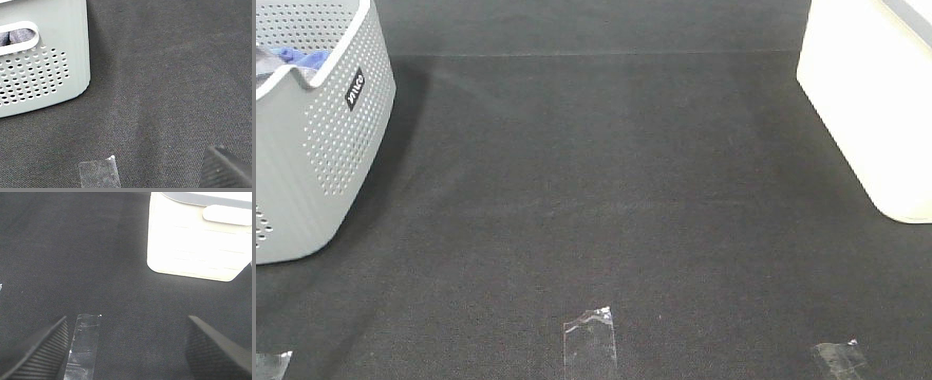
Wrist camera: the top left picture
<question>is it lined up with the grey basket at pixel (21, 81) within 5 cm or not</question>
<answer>no</answer>
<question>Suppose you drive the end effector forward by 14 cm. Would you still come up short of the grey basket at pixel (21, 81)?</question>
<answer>yes</answer>
